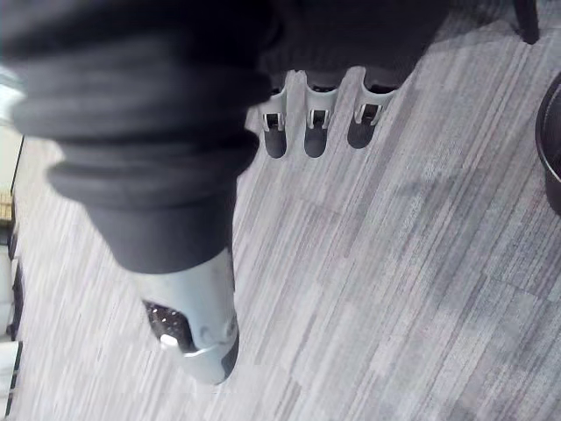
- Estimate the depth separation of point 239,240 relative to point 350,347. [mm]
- 345 mm
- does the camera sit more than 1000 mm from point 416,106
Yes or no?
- no
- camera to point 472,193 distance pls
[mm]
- 547 mm
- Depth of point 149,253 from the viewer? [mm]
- 56 mm
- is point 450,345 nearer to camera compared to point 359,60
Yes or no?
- no
